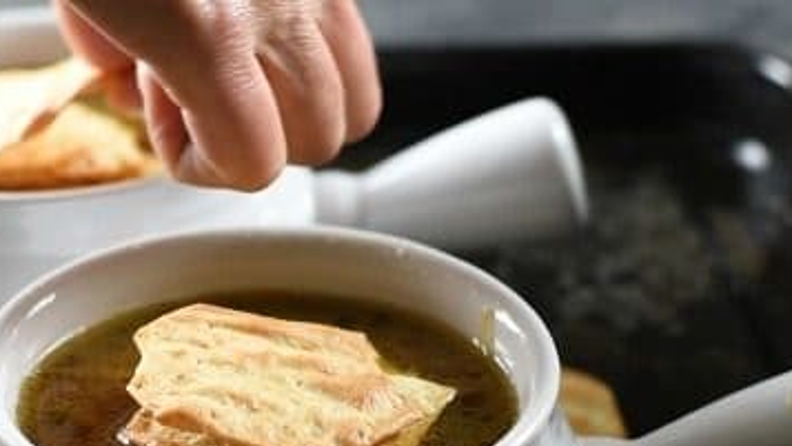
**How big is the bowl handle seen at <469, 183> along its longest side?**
66 mm

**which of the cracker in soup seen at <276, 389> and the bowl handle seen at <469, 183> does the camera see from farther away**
the bowl handle

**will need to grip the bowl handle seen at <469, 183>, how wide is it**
30 mm

